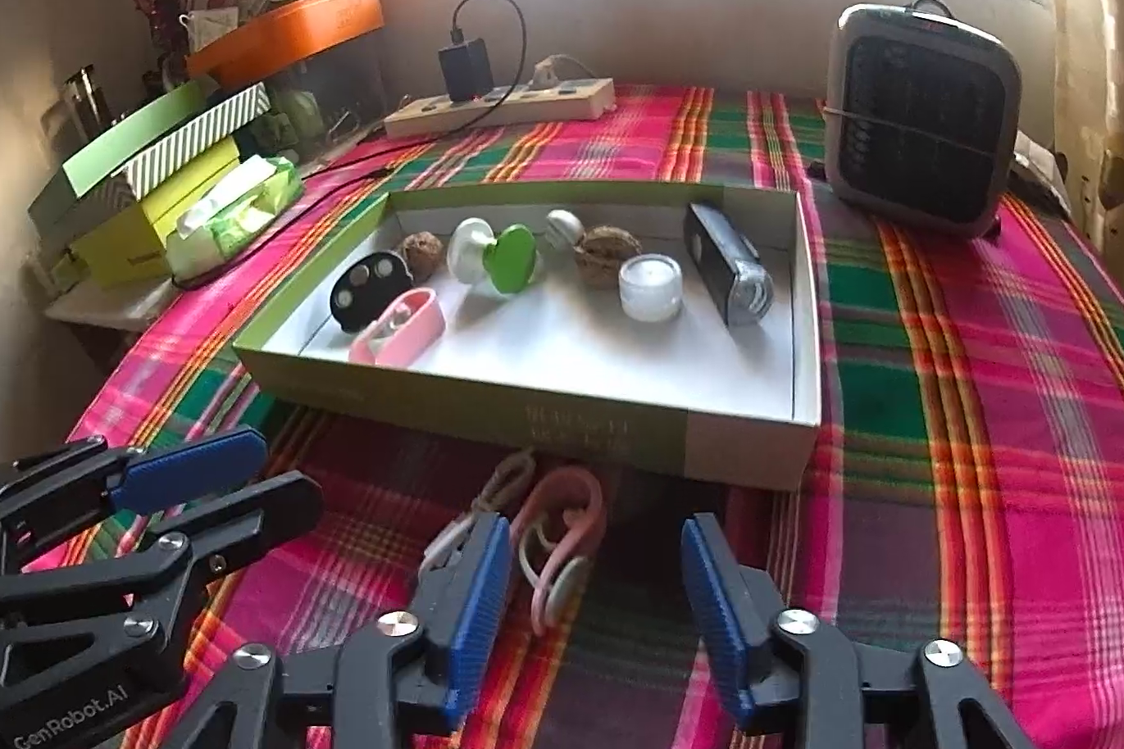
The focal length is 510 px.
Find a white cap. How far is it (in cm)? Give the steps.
Location: (652, 277)
Opposite edges: (620, 288), (682, 288)
Apparent size = 682 − 620 = 62 px
Real size ≈ 2.6 cm
Depth = focal length × real size / apparent size = 510 × 2.6 / 62 = 21.4 cm
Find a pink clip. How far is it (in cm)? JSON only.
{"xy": [411, 321], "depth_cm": 20.6}
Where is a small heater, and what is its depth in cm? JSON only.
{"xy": [925, 92], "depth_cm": 18.8}
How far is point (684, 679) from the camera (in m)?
0.120
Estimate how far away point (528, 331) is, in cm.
21.9
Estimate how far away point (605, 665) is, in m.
0.126
